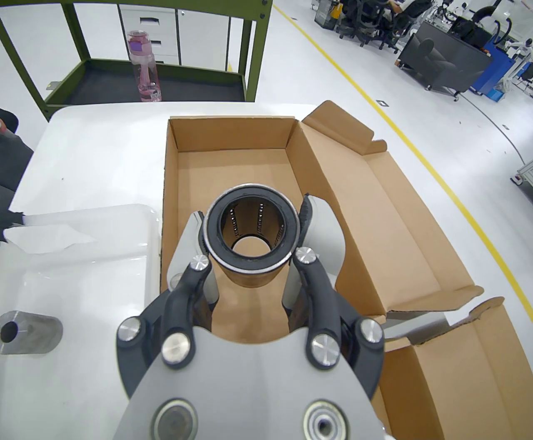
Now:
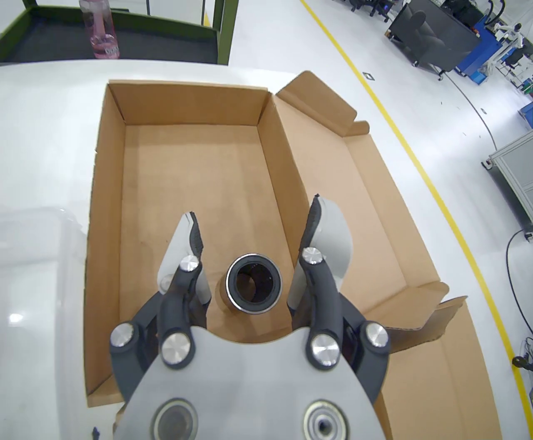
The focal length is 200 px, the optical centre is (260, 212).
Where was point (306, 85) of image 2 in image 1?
[327, 112]
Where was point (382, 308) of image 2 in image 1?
[417, 304]
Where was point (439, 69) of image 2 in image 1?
[454, 90]
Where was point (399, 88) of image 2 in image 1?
[414, 111]
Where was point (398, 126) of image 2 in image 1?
[417, 147]
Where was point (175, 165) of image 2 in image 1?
[219, 182]
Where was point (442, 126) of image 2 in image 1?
[463, 144]
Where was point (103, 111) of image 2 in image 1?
[167, 139]
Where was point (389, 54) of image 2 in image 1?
[401, 81]
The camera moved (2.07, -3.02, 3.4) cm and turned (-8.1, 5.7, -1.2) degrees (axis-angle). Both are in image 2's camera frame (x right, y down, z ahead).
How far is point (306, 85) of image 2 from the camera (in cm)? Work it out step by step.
Same point in image 1: (327, 112)
Lens distortion: small
With the camera's turn undone = (327, 112) rotated by (8.1, -5.7, 1.2) degrees = (313, 79)
Parallax in x = 313 − 306 = 7 px, too small to triangulate
Depth by eye ≈ 29.4 cm
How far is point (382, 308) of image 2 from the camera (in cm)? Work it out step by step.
Same point in image 1: (417, 304)
Lens distortion: too large to triangulate
Depth by eye ≈ 21.5 cm
